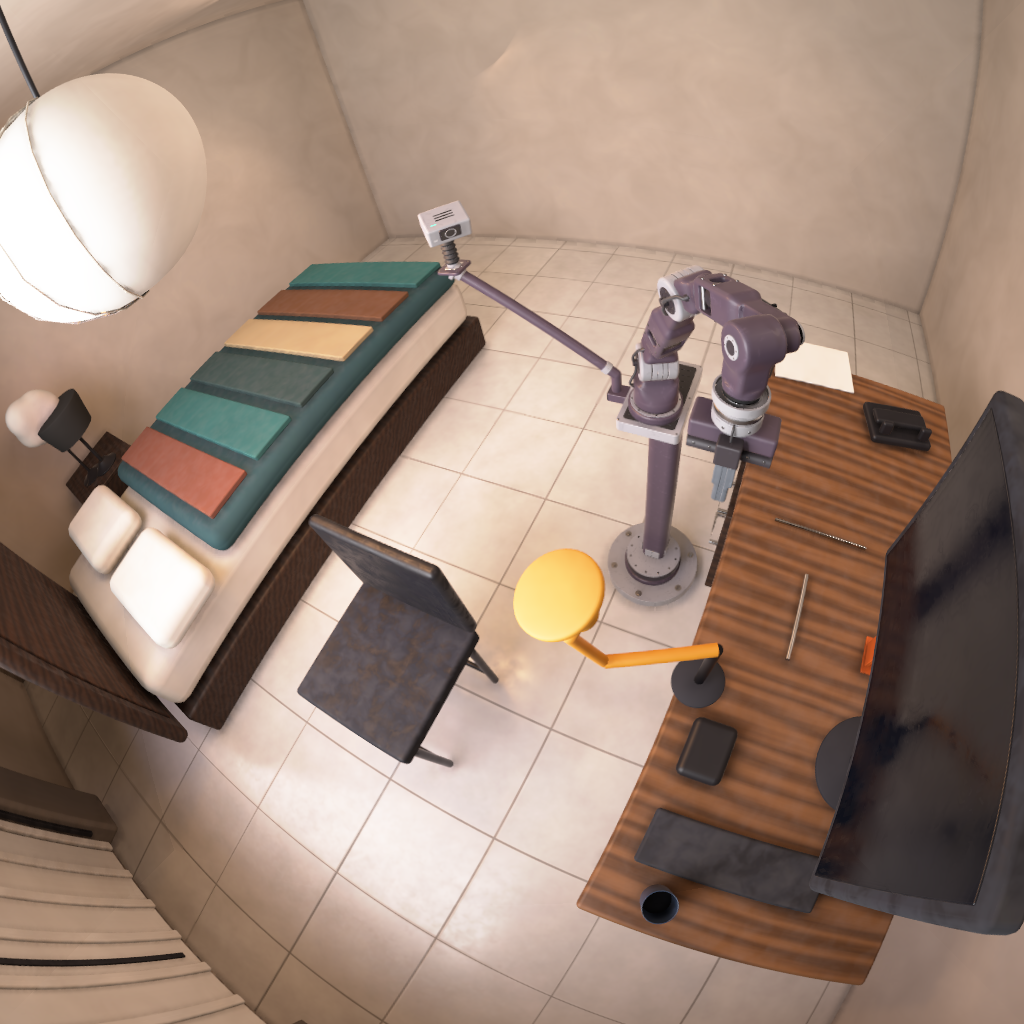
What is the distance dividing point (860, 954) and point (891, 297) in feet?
12.130

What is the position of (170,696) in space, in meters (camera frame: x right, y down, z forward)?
(-1.380, 0.746, 1.598)

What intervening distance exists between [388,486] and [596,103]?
2.856 meters

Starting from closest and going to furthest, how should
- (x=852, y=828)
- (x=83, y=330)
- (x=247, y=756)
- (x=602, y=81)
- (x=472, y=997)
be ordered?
(x=852, y=828), (x=472, y=997), (x=247, y=756), (x=83, y=330), (x=602, y=81)

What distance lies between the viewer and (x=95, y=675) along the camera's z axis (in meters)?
1.333

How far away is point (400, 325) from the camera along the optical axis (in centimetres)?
225.1

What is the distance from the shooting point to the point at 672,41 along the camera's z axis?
193.9cm

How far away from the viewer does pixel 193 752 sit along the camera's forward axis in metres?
1.803

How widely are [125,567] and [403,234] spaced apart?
3.957 m

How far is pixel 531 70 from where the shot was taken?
246.7cm

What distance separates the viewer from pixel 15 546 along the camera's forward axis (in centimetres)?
208.7

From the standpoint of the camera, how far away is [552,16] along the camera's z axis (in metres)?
2.060

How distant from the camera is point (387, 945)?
1271 mm

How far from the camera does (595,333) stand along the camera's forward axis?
2.845 m

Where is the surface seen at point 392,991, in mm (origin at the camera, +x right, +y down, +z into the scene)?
(-425, 1706, 1158)

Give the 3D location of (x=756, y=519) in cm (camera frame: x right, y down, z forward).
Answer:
(61.7, 1.9, 116.0)

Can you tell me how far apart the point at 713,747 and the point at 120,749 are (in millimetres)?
2756

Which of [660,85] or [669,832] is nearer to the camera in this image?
[669,832]

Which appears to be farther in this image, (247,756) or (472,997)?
(247,756)

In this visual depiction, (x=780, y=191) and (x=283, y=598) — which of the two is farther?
(x=780, y=191)

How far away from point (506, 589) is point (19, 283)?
1.896m

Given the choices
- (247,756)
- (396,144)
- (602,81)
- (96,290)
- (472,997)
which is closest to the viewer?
(96,290)

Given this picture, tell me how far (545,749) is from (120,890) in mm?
1938
